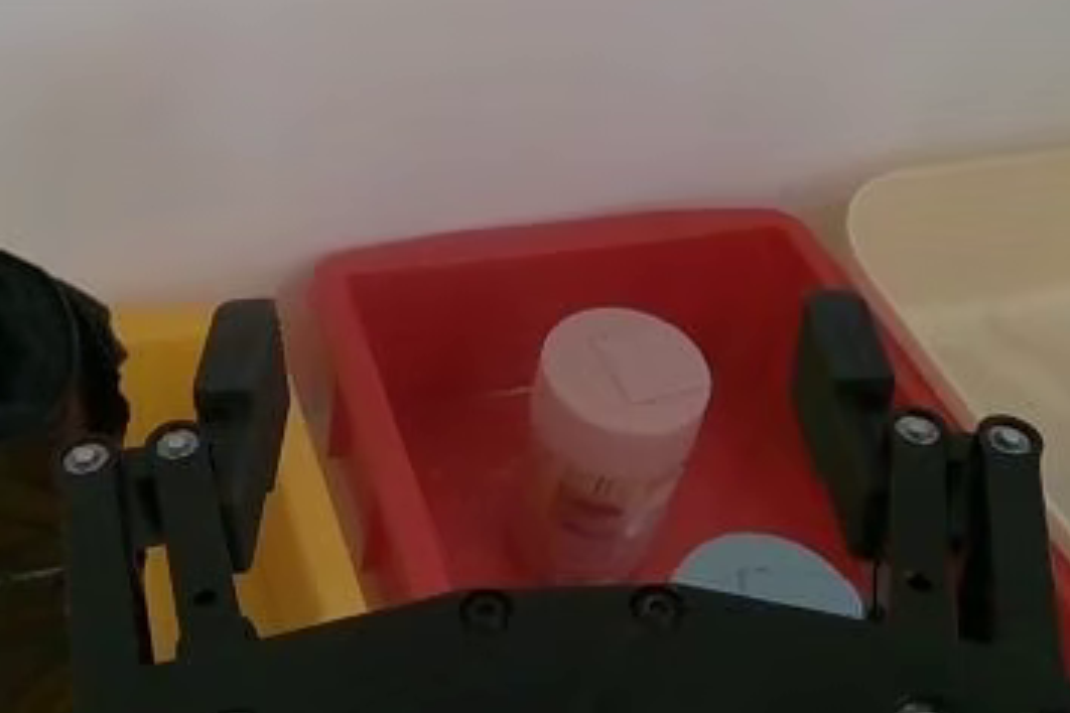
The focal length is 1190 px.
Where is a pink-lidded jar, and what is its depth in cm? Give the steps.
Location: (618, 403)
Edge pixels: (532, 431), (686, 466)
Apparent span = sqrt((686 - 532)^2 + (466 - 431)^2) = 158 px
Physical span ≈ 4.6 cm
Distance = focal length * physical span / apparent span = 1190 * 4.6 / 158 = 34.6 cm
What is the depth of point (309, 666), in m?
0.117
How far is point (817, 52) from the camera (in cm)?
42.6
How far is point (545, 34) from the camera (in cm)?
36.9
